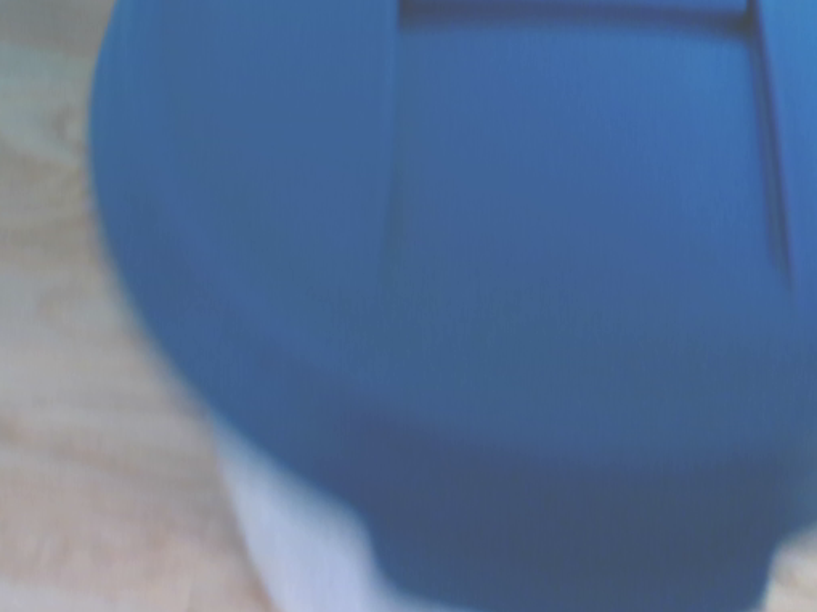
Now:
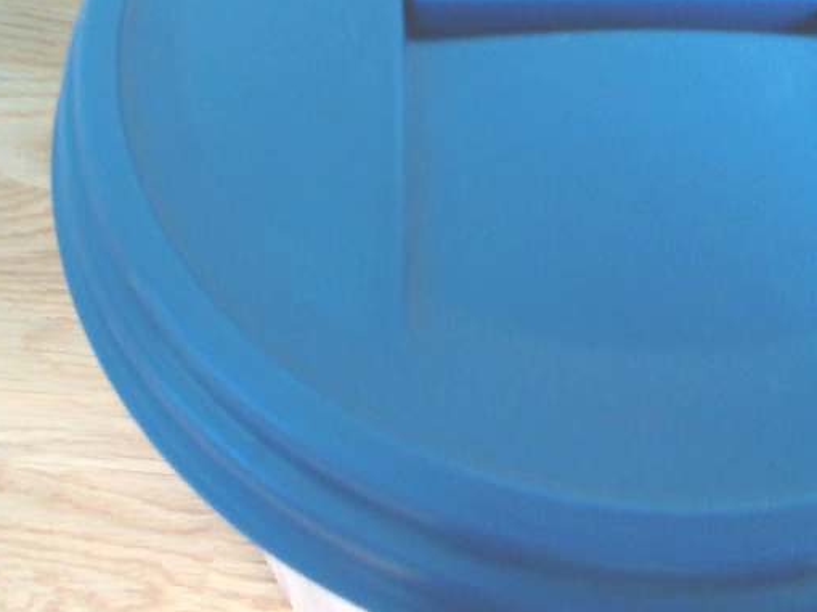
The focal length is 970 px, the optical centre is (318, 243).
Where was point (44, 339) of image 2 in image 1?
[55, 304]
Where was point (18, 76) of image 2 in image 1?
[34, 58]
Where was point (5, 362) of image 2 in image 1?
[18, 323]
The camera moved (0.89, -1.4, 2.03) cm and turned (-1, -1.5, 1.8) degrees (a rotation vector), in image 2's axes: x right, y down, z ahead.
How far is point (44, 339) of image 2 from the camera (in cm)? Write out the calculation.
In image 1: (55, 304)
Lens distortion: small
With the camera's turn undone = (55, 304) rotated by (1, 1.5, -1.8) degrees = (84, 294)
Parallax in y = 294 - 339 = -45 px
Pixels from centre = 294 - 243 = 51 px
Depth = (focal length × move down - pixels from centre × move ahead) / parallax = (970 × (-1.4) - 51 × 2.03) / (-45) = (-1358 - 103.53) / (-45) = -1461.53 / (-45) = 32.5 cm
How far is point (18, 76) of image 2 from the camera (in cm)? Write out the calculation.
In image 1: (34, 58)
Lens distortion: small
With the camera's turn undone = (34, 58) rotated by (1, 1.5, -1.8) degrees = (55, 50)
Parallax in x = 55 - 18 = 37 px
Pixels from centre = 55 - 318 = -263 px
Depth = (focal length × move right - pixels from centre × move ahead) / parallax = (970 × 0.89 - (-263) × 2.03) / 37 = (863.3 - (-533.89)) / 37 = 1397.19 / 37 = 37.8 cm
